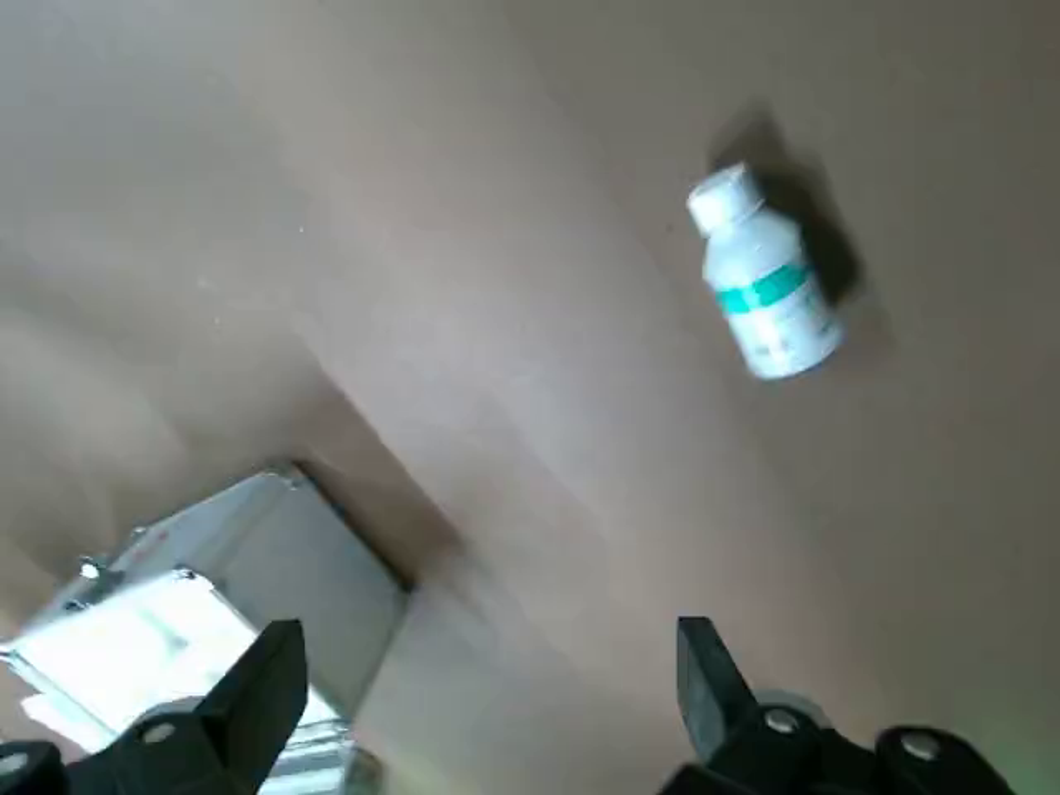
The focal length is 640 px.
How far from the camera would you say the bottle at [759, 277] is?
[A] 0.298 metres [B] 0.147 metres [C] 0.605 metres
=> A
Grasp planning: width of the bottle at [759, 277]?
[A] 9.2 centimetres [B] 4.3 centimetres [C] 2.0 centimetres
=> B
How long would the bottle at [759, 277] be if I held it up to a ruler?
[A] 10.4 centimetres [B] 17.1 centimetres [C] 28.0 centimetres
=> A
